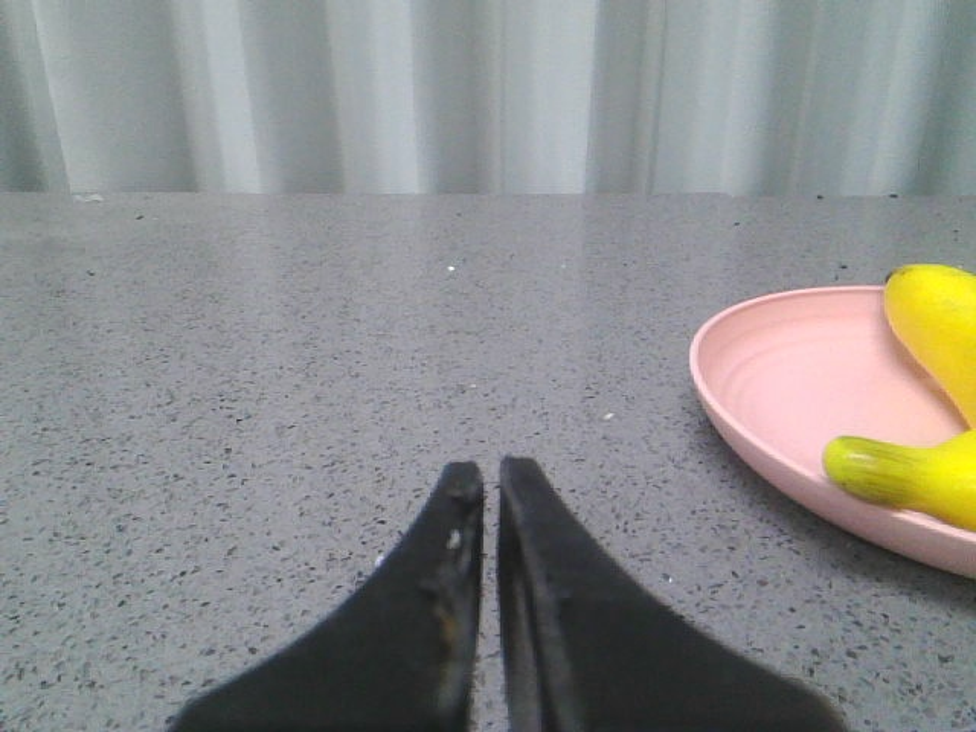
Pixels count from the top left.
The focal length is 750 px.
Query: fingertips to the pink plate at (x=780, y=382) under 40 cm? Answer yes or no.
Result: Yes
